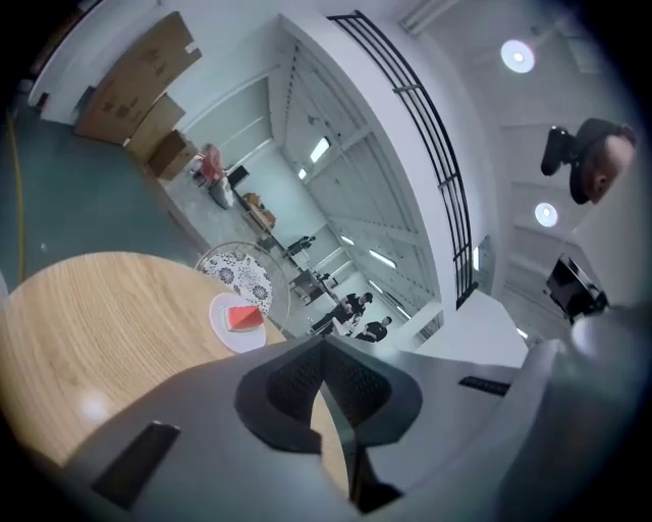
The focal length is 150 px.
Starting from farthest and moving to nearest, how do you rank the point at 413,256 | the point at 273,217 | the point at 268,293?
1. the point at 273,217
2. the point at 413,256
3. the point at 268,293

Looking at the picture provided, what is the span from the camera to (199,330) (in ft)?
0.653

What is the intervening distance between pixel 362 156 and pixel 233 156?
4.125 meters

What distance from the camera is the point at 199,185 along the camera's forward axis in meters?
2.756

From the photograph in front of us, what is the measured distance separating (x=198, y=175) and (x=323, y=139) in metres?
3.082

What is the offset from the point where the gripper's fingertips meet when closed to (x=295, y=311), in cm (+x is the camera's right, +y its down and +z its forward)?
(-63.3, 111.2, 332.6)

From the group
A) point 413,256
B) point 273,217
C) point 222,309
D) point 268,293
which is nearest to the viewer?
point 222,309

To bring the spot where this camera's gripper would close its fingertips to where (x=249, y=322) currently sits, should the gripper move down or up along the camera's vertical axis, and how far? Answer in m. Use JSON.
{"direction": "down", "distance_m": 0.076}

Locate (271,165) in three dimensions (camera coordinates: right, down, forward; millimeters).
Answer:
(-1881, -3501, 4955)

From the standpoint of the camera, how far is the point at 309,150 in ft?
11.974

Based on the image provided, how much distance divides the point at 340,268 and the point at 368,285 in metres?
1.303

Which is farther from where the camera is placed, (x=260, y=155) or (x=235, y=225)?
(x=260, y=155)

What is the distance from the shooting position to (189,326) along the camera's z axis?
0.188m

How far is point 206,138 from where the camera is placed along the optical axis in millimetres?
2279

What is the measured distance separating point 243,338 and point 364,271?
570.9 cm

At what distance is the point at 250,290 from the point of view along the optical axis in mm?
726

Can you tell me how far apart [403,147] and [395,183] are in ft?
2.374

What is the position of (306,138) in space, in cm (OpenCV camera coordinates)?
(-42.4, -311.3, 327.2)

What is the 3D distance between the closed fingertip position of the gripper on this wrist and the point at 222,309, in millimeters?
277

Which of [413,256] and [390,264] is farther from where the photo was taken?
[390,264]

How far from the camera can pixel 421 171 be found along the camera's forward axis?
1.515 meters

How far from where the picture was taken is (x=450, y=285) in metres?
2.424

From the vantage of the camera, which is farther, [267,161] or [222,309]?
[267,161]

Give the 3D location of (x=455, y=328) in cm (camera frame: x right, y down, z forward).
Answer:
(298.9, 152.4, 266.1)

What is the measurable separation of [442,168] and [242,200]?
5.786 meters

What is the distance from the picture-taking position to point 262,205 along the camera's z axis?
5.407 m

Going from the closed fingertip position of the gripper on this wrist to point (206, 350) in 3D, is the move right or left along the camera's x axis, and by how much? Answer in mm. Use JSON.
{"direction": "left", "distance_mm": 190}
